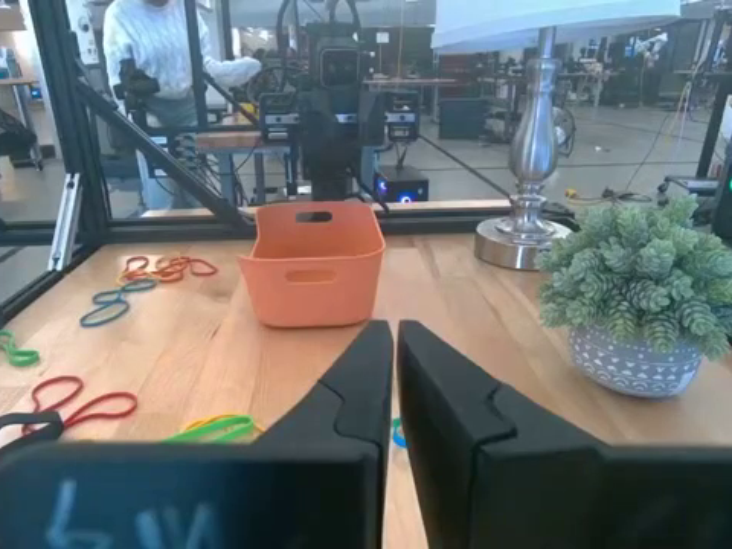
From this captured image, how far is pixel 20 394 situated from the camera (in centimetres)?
38.9

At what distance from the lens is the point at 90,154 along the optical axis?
68.8cm

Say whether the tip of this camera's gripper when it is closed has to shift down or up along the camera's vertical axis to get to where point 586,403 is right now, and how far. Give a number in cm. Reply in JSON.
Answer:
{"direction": "down", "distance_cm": 8.1}

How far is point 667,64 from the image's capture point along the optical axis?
432.3cm

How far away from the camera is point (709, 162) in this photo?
4.073m

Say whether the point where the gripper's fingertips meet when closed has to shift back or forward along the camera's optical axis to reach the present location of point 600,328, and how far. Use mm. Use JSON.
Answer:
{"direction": "forward", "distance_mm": 265}

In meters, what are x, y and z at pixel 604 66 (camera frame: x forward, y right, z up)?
(4.588, 2.168, 1.895)

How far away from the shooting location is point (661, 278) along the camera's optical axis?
342mm

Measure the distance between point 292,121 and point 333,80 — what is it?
0.213ft

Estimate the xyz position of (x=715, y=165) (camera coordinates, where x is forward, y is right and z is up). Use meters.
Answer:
(4.207, 2.894, 0.902)

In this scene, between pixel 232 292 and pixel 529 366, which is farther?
pixel 232 292

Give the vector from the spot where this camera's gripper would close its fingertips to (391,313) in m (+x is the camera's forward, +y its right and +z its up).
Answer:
(0.422, 0.020, -0.023)

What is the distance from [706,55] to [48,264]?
16.017ft

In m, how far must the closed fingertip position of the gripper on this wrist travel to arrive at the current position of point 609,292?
0.301

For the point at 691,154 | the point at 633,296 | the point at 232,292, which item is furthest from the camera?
the point at 691,154

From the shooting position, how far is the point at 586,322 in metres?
0.365

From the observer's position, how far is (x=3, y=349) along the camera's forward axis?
45.4 cm

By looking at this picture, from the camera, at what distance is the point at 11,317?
1.688 feet

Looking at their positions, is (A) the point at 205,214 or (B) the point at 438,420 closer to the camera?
(B) the point at 438,420

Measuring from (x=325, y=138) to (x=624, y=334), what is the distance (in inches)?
14.20

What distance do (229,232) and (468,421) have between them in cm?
72.5

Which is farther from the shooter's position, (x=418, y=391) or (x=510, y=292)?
(x=510, y=292)

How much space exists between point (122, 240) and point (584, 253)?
65.1 cm

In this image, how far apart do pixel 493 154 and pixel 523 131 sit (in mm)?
3567

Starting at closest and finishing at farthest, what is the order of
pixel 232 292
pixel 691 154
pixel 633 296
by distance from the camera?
pixel 633 296 < pixel 232 292 < pixel 691 154

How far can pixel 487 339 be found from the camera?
0.481m

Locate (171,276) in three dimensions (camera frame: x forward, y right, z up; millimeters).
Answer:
(616, -246, -3)
